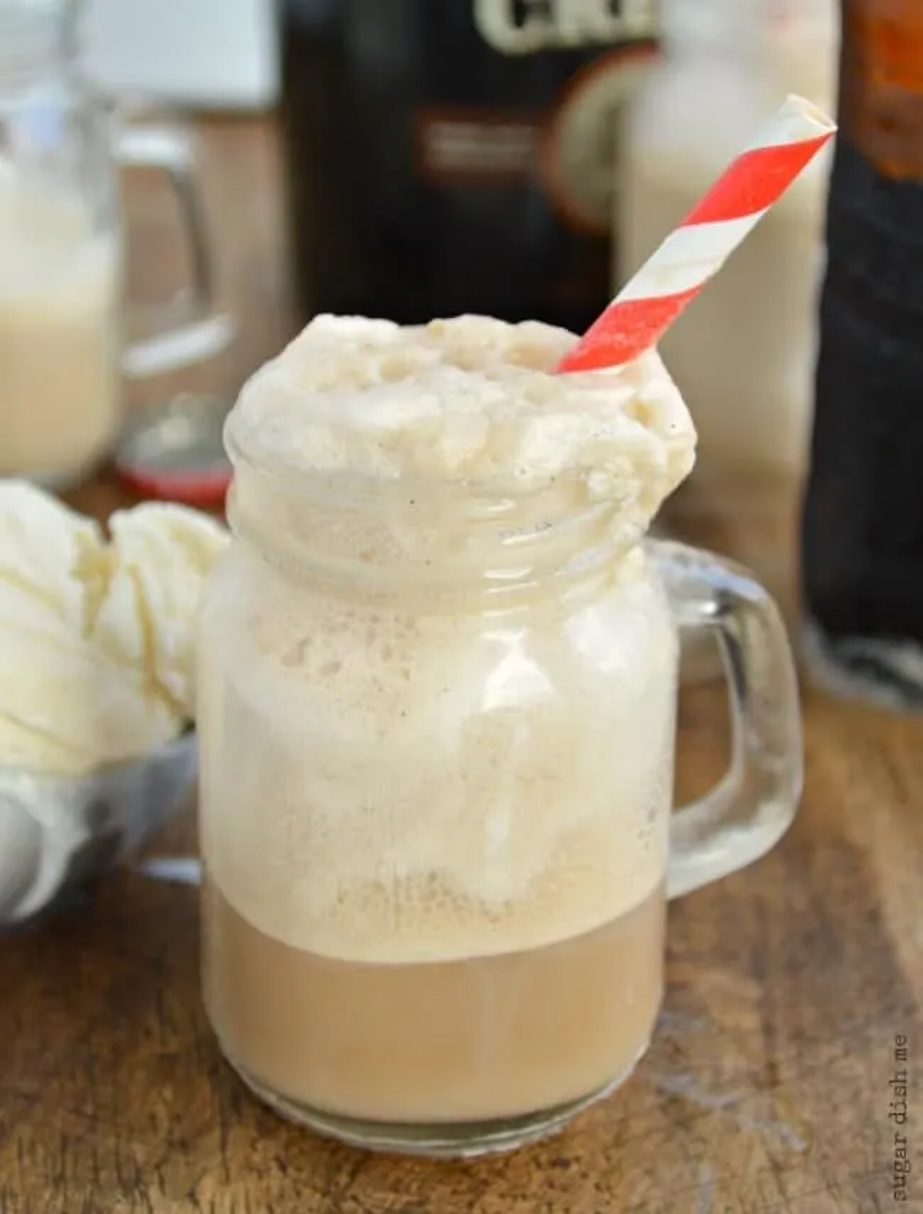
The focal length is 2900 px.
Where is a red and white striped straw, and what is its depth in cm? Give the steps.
Position in the image: (703, 239)
Edge pixels: (587, 369), (820, 111)
Span in the image = sqrt((820 - 587)**2 + (369 - 111)**2) = 348 px
Real span ~ 3.9 cm
Distance from the camera = focal length * real span / span in the image = 2900 * 3.9 / 348 = 32.5 cm
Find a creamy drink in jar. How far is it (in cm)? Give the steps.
Position in the image: (448, 731)
Edge pixels: (430, 1152), (465, 317)
Span in the image = sqrt((465 - 430)**2 + (1152 - 317)**2) = 836 px
Real span ~ 9.4 cm
Distance from the camera = focal length * real span / span in the image = 2900 * 9.4 / 836 = 32.6 cm
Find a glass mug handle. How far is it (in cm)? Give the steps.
Position in the image: (753, 720)
Edge pixels: (727, 561), (741, 868)
Span in the image = sqrt((741 - 727)**2 + (868 - 561)**2) = 307 px
Real span ~ 3.8 cm
Distance from the camera = focal length * real span / span in the image = 2900 * 3.8 / 307 = 35.9 cm
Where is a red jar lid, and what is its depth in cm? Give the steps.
Position in the image: (176, 450)
Edge pixels: (115, 460), (223, 445)
Span in the image = sqrt((223 - 115)**2 + (460 - 445)**2) = 109 px
Real span ~ 1.9 cm
Distance from the camera = focal length * real span / span in the image = 2900 * 1.9 / 109 = 50.6 cm
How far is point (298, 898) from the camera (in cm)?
32.8
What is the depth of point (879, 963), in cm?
37.8
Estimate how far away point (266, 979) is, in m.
0.34
